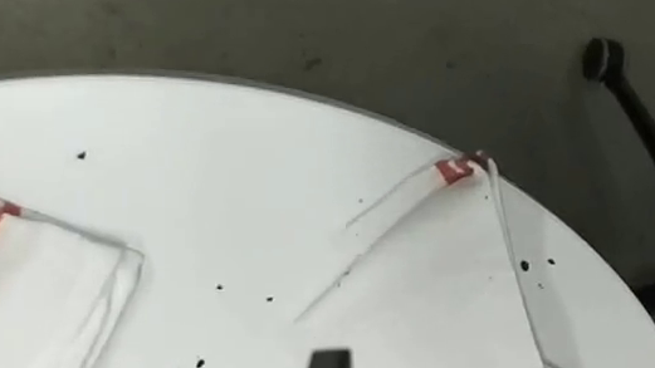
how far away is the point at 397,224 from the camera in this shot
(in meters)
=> 0.55
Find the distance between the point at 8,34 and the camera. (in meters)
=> 1.22
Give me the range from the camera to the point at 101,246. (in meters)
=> 0.53
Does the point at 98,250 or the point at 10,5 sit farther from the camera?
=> point at 10,5
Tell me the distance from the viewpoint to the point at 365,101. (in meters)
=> 1.31
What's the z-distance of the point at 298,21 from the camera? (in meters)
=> 1.27
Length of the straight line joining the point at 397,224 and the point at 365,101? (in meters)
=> 0.76
